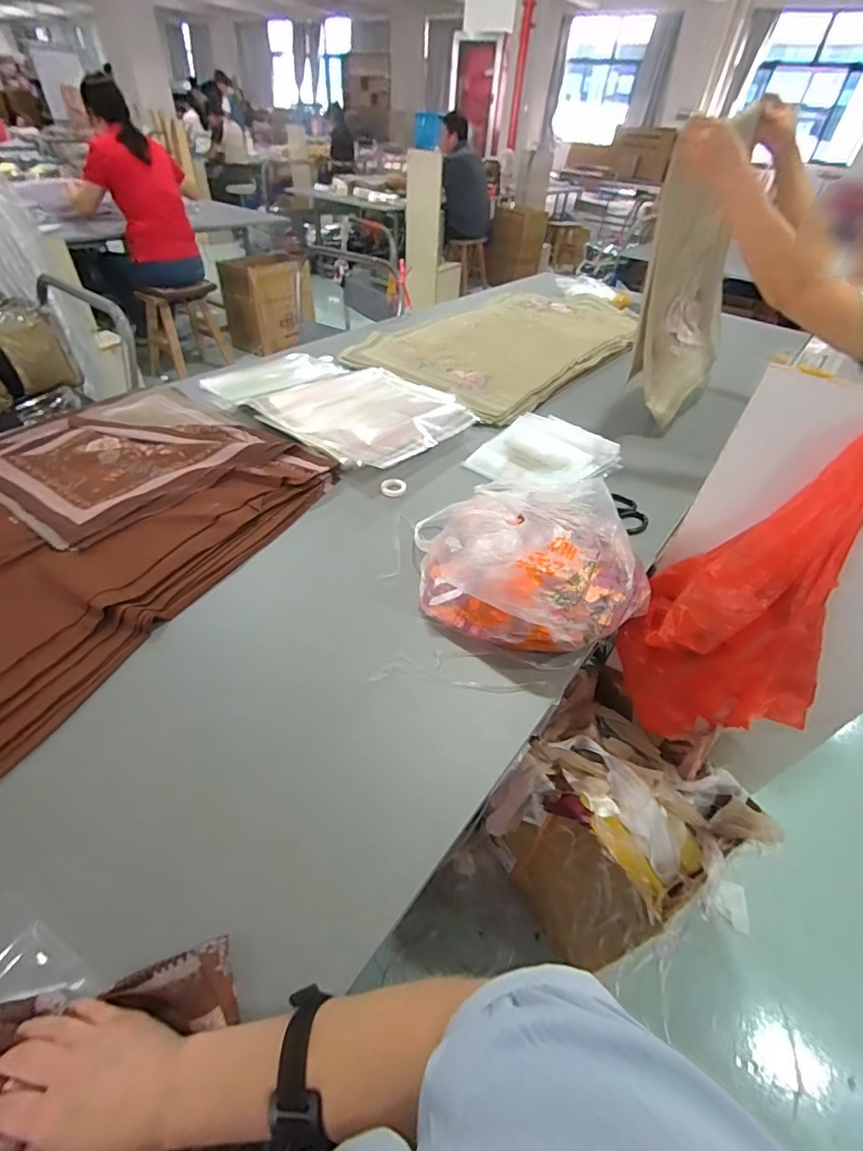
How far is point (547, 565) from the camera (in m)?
0.668
